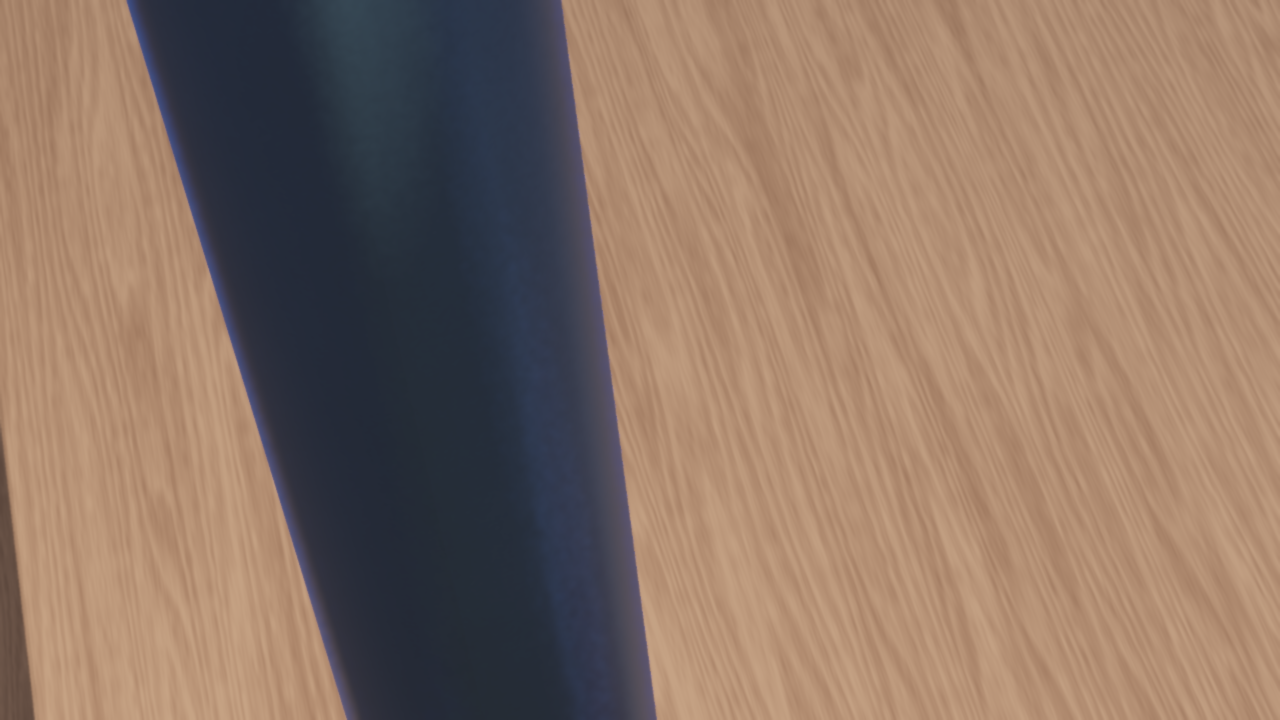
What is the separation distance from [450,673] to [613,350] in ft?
1.726

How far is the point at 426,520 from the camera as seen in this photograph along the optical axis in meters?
0.313

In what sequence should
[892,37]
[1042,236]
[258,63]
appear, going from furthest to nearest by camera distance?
1. [892,37]
2. [1042,236]
3. [258,63]

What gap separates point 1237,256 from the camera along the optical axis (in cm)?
85.2

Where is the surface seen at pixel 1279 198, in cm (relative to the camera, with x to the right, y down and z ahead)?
(22.8, -5.8, 86.4)

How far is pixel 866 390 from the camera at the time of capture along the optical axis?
2.754 feet

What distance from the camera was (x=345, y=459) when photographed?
1.001ft

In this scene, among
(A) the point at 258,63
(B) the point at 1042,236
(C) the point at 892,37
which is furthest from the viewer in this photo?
(C) the point at 892,37

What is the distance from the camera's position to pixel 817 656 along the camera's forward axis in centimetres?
78.3

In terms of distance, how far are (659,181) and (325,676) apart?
229mm

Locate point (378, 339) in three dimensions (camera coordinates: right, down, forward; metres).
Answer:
(-0.031, -0.002, 0.287)

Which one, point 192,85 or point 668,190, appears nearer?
point 192,85

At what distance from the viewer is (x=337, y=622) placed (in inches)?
13.44

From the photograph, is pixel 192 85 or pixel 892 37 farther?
pixel 892 37

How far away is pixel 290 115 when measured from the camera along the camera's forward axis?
0.855 ft

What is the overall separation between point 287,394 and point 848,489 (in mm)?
530

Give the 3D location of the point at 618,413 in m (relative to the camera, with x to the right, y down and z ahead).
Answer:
(-0.007, 0.019, 0.847)

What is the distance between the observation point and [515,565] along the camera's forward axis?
0.324 metres

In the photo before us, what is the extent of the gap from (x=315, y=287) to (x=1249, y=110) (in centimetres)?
66.7

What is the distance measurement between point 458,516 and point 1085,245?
583 millimetres

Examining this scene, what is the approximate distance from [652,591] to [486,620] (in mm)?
476

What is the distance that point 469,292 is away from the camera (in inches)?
11.20

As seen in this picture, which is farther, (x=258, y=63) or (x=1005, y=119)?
(x=1005, y=119)
